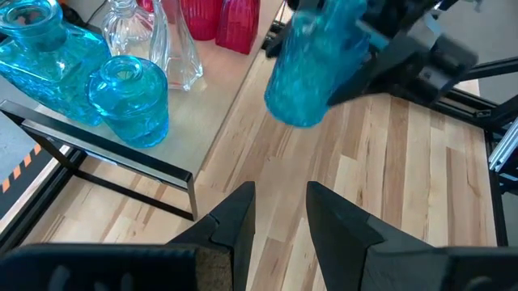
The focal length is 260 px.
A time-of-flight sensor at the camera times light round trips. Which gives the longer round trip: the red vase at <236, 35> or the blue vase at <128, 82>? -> The red vase.
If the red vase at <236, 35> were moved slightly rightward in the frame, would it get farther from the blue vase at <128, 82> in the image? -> Yes.
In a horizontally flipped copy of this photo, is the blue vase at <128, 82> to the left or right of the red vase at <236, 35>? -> Right.
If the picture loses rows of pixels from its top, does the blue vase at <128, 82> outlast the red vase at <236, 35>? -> Yes.
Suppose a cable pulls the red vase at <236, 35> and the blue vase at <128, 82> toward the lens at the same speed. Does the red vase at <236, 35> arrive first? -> No.
